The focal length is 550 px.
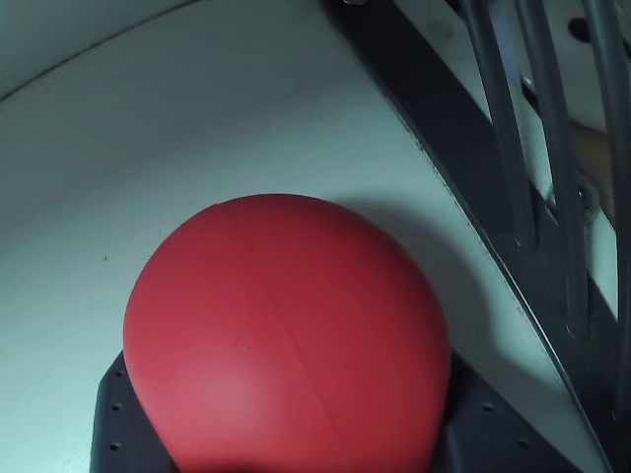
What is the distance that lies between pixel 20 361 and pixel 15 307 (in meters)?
0.01

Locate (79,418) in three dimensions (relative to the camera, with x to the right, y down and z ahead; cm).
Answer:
(-6.6, 4.4, 10.6)

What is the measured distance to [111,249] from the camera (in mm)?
123

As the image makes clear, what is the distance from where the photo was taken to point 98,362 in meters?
0.11

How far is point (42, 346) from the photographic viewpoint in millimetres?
112

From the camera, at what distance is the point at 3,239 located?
0.404 feet

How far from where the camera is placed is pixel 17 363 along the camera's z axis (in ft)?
0.36

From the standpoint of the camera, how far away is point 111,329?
0.376ft

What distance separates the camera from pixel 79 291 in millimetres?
118

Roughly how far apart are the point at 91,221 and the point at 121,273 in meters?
0.02

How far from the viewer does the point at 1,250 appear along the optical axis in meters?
0.12

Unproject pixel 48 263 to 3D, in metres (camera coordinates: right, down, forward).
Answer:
(-0.081, 0.008, 0.121)

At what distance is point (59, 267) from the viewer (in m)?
0.12

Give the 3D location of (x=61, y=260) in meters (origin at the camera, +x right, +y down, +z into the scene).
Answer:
(-0.076, 0.007, 0.121)
